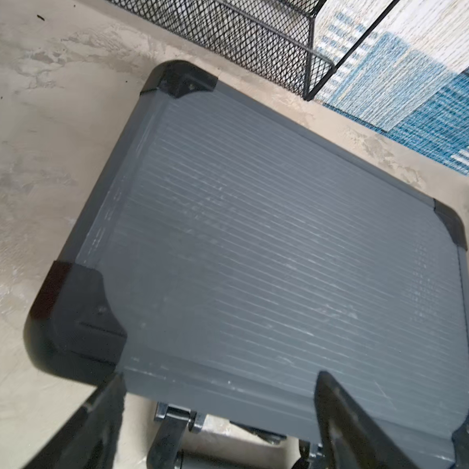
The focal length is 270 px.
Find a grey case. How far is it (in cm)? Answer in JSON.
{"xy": [265, 267], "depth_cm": 17.0}
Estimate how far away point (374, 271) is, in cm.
20.2
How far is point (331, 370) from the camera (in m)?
0.165
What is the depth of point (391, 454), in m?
0.062
